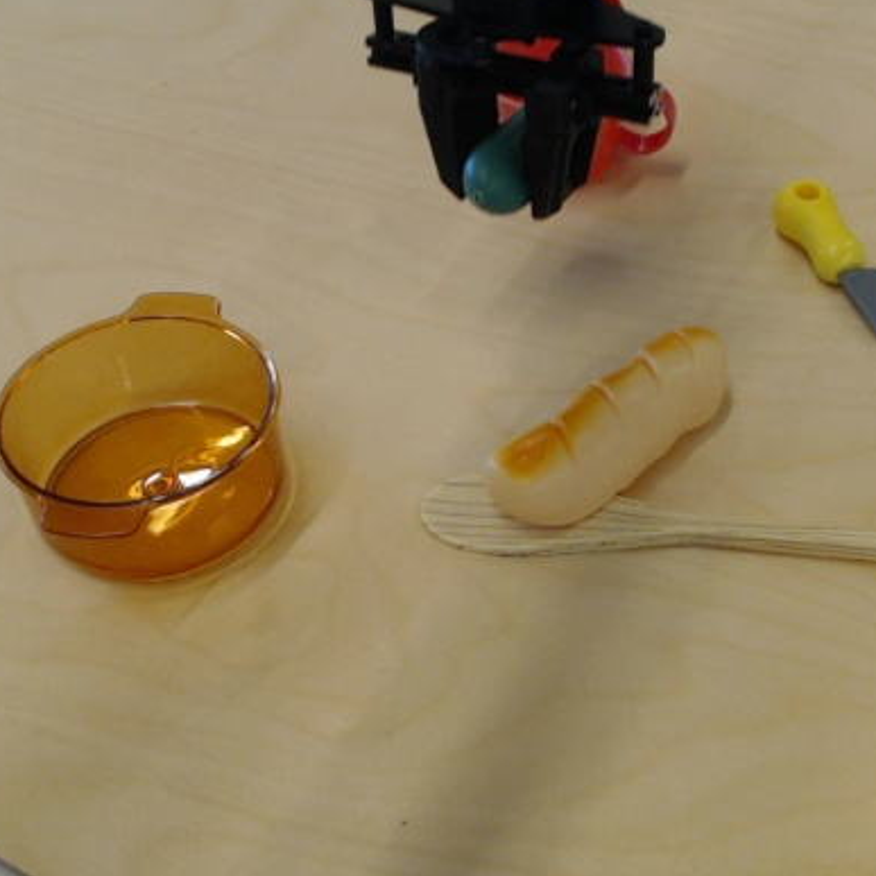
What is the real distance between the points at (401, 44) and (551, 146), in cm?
6.2
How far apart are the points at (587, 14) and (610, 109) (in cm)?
2.9
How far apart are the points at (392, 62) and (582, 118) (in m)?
0.070
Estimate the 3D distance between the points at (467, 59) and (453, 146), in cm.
2.8
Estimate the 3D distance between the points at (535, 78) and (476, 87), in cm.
2.3
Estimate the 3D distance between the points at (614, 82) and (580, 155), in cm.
4.0
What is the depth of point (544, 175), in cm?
43.9
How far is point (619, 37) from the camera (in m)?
0.403
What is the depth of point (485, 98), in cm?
45.9
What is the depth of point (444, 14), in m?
0.422
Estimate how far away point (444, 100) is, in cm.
43.9
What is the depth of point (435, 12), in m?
0.424
